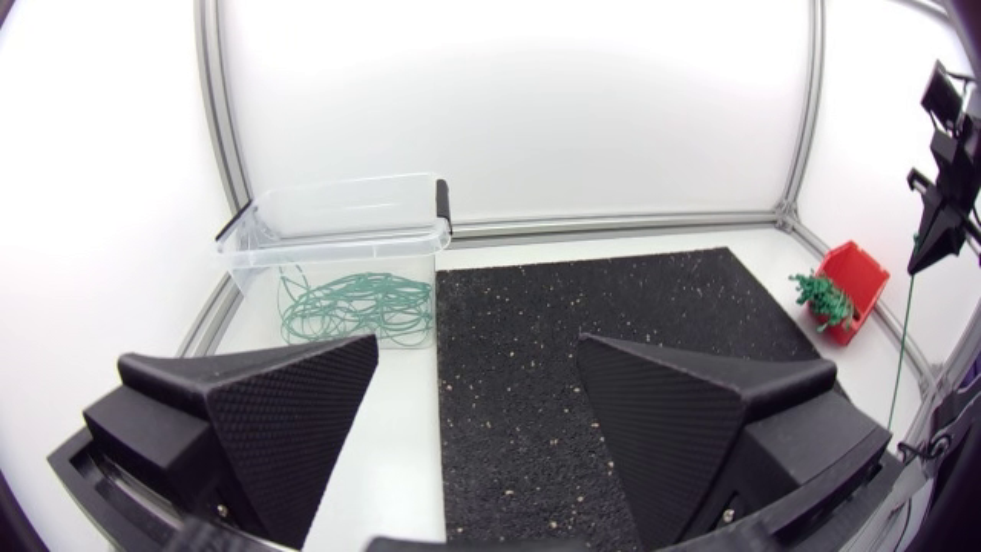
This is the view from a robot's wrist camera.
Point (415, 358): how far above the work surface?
Roughly 0 mm
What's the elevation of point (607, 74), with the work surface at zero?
Roughly 312 mm
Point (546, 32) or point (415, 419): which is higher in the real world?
Point (546, 32)
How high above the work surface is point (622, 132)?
Roughly 204 mm
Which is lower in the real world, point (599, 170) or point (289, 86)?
Point (599, 170)
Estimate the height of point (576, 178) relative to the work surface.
Roughly 108 mm
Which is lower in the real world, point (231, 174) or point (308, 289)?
Point (308, 289)
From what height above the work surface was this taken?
Roughly 344 mm
